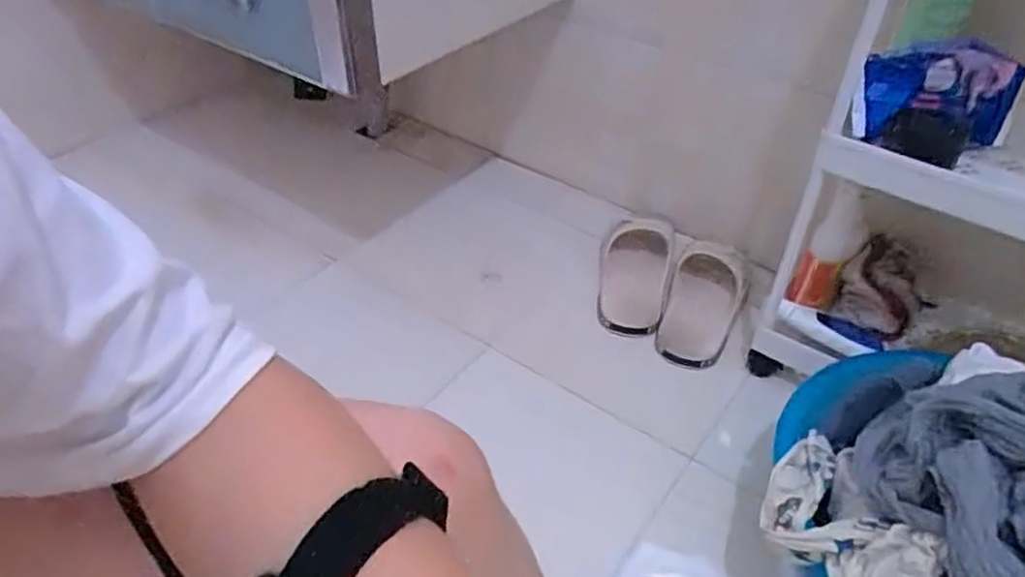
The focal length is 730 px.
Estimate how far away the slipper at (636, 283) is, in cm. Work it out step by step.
Opposite edges: (641, 217), (625, 336)
True size across the line of sight ≈ 17.6 cm
Size in the image = √((641 − 625)² + (336 − 217)²) = 120 px
Distance from the camera = focal length × true size / size in the image = 730 × 17.6 / 120 = 107.1 cm
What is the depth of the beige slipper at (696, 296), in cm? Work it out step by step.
Opposite edges: (722, 244), (685, 368)
True size across the line of sight ≈ 18.4 cm
Size in the image = √((722 − 685)² + (368 − 244)²) = 129 px
Distance from the camera = focal length × true size / size in the image = 730 × 18.4 / 129 = 104.1 cm
